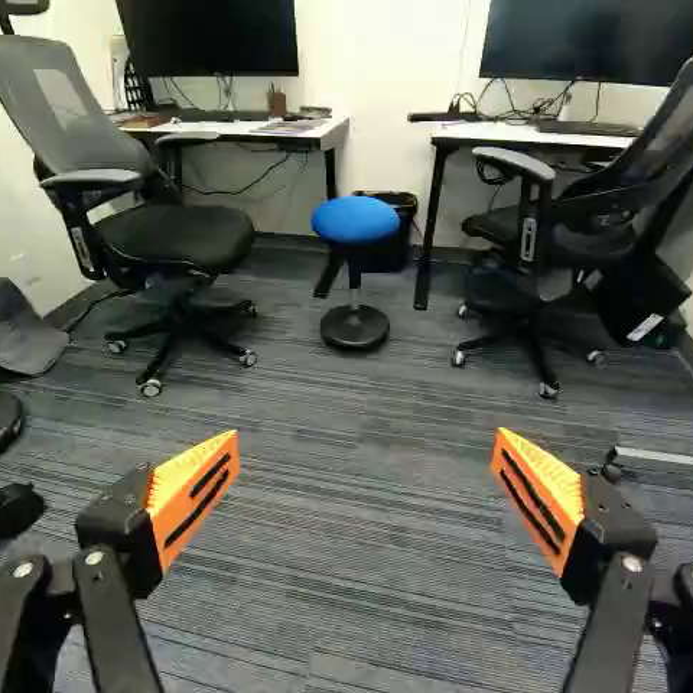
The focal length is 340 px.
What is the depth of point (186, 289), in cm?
124.6
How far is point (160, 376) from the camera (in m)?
1.429
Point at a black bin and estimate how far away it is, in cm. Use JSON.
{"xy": [387, 256], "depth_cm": 200.8}
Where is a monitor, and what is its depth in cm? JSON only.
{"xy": [630, 42], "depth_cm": 132.1}
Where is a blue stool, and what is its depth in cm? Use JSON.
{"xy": [351, 224], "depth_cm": 117.4}
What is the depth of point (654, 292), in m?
1.506
